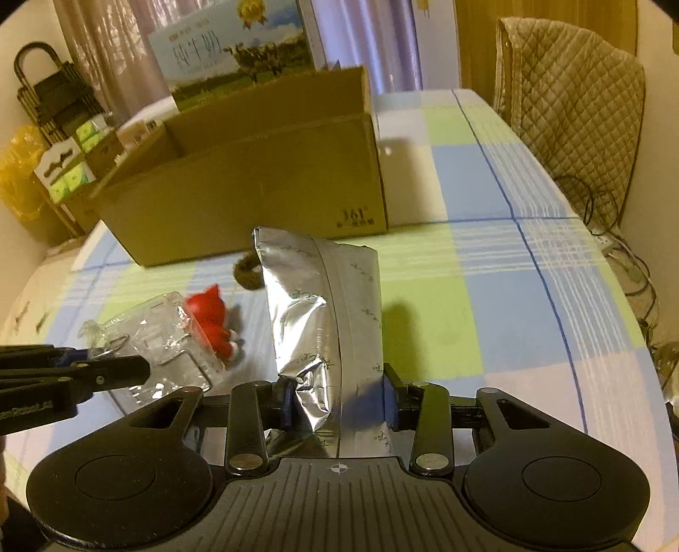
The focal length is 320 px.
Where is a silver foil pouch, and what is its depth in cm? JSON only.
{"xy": [321, 284], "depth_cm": 13.1}
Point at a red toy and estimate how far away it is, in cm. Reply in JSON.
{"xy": [206, 305], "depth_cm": 25.5}
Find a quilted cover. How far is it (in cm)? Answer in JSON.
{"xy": [569, 92], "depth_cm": 44.0}
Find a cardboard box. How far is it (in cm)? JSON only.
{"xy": [284, 154], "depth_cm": 24.7}
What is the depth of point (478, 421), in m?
0.080
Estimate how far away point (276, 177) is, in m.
0.267
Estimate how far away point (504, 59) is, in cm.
45.4
